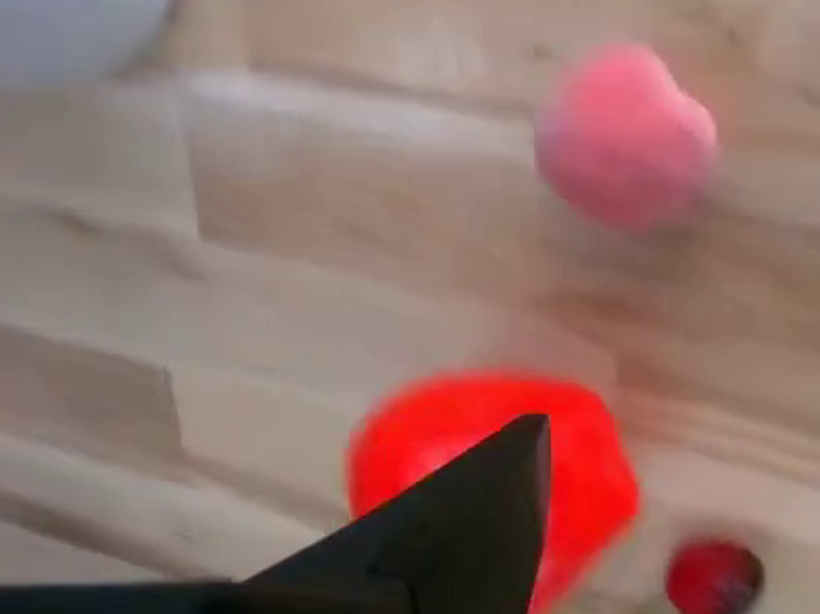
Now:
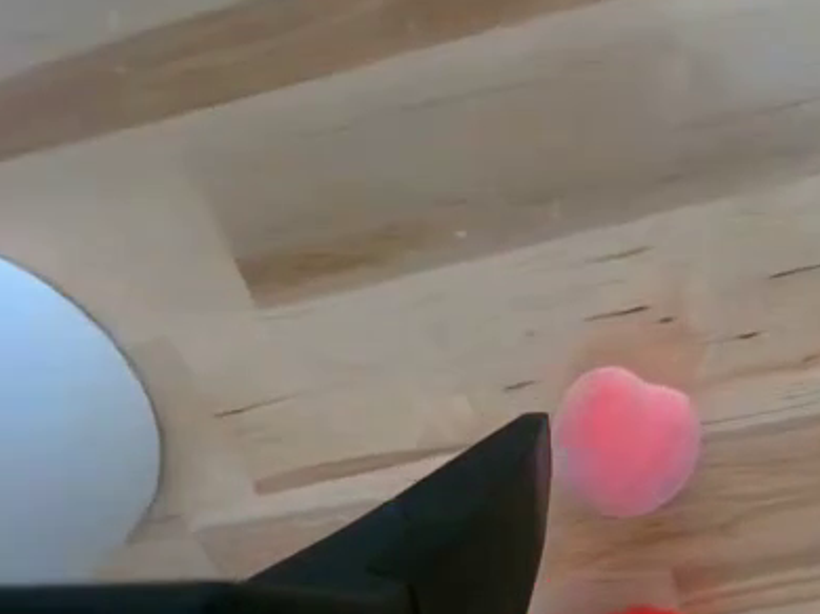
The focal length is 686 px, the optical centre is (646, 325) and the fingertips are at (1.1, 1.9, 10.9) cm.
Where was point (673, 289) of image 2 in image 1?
[756, 3]
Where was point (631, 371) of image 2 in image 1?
[667, 65]
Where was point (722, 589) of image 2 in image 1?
[662, 406]
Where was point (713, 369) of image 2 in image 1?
[760, 120]
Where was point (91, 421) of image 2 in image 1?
out of view
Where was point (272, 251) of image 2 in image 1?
out of view
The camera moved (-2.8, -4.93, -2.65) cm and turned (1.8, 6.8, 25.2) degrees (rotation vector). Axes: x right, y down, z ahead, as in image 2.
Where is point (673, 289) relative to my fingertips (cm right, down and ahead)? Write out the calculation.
In image 1: (756, 3)
Lens distortion: small
With the camera's turn undone = (756, 3) rotated by (-1.8, -6.8, -25.2) degrees = (535, 30)
Disparity in y = 30 - 289 = -259 px
Pixels from centre = 30 - 325 = -295 px
Depth = (focal length * move down - pixels from centre * move ahead) / disparity = (686 * (-4.93) - (-295) * (-2.65)) / (-259) = (-3381.98 - 781.75) / (-259) = -4163.73 / (-259) = 16.1 cm
Right of the camera = (x - centre x) * depth / focal length = (673 - 646) * 16.1 / 686 = 0.6 cm
Down from the camera = (y - centre y) * depth / focal length = (289 - 325) * 16.1 / 686 = -0.8 cm
From the fingertips = (right, down, depth) - fingertips = (0.6, -0.8, 16.1) - (1.1, 1.9, 10.9) = (-0.5, -2.7, 5.2) cm
Between the fingers? no
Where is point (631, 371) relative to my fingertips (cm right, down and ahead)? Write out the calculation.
In image 1: (667, 65)
Lens distortion: small
With the camera's turn undone = (667, 65) rotated by (-1.8, -6.8, -25.2) degrees = (480, 119)
Disparity in y = 119 - 371 = -252 px
Pixels from centre = 119 - 325 = -206 px
Depth = (focal length * move down - pixels from centre * move ahead) / disparity = (686 * (-4.93) - (-206) * (-2.65)) / (-252) = (-3381.98 - 545.9) / (-252) = -3927.88 / (-252) = 15.6 cm
Right of the camera = (x - centre x) * depth / focal length = (631 - 646) * 15.6 / 686 = -0.3 cm
Down from the camera = (y - centre y) * depth / focal length = (371 - 325) * 15.6 / 686 = 1.0 cm
From the fingertips = (right, down, depth) - fingertips = (-0.3, 1.0, 15.6) - (1.1, 1.9, 10.9) = (-1.4, -0.9, 4.7) cm
Between the fingers? no
